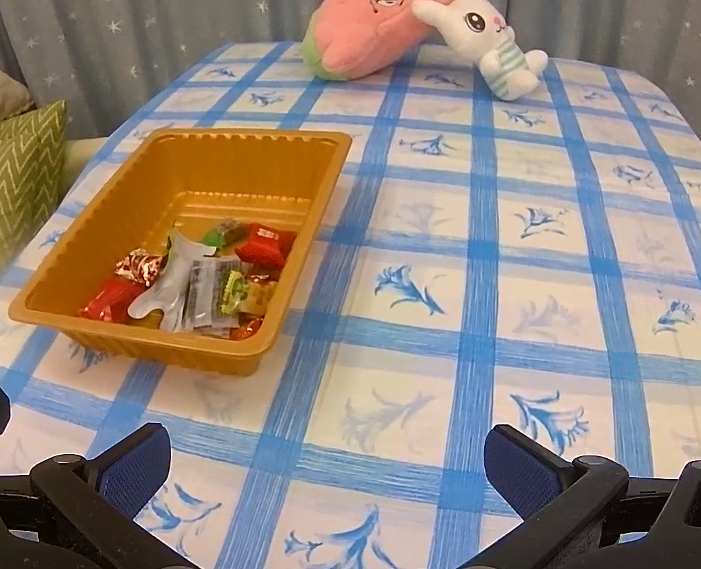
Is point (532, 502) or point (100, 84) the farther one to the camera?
point (100, 84)

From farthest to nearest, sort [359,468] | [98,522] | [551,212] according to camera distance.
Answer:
[551,212]
[359,468]
[98,522]

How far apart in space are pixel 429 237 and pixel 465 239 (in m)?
0.033

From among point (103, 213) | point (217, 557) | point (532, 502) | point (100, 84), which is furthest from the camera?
point (100, 84)

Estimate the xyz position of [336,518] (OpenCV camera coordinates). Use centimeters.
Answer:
(-0.7, 13.7, 28.4)

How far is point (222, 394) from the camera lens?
0.350 metres

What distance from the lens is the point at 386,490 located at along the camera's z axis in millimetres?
295

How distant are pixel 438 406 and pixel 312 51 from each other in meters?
0.552

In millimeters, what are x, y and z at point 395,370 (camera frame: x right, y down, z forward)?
(32, 60, 360)

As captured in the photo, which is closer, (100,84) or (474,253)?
(474,253)

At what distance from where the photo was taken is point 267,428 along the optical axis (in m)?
0.330

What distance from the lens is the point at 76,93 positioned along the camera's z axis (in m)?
1.103

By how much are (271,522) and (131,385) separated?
15.3cm

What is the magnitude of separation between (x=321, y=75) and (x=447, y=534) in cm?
63.7

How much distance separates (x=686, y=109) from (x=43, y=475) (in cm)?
111.6

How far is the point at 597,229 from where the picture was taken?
18.40 inches

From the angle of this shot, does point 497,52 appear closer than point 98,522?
No

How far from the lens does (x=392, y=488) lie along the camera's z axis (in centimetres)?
29.6

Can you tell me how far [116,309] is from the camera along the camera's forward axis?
14.81 inches

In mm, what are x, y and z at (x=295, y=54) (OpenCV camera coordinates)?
(-91, -397, 829)

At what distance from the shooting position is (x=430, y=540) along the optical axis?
0.271 meters

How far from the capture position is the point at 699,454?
0.290 metres

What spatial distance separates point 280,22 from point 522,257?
72.3cm
